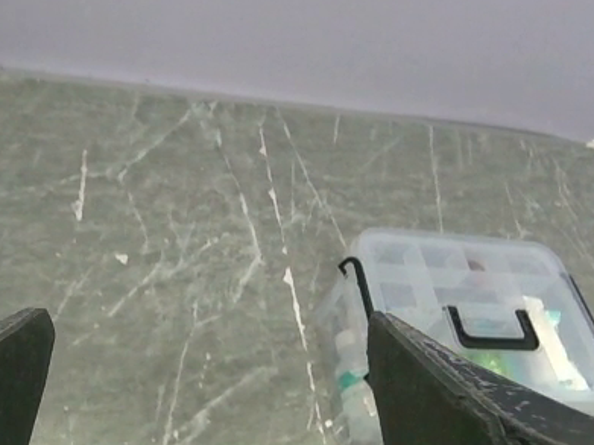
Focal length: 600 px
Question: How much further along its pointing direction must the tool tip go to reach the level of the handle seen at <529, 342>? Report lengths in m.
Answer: 0.180 m ahead.

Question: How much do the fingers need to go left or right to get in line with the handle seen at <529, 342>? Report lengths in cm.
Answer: That's 24.4 cm right.

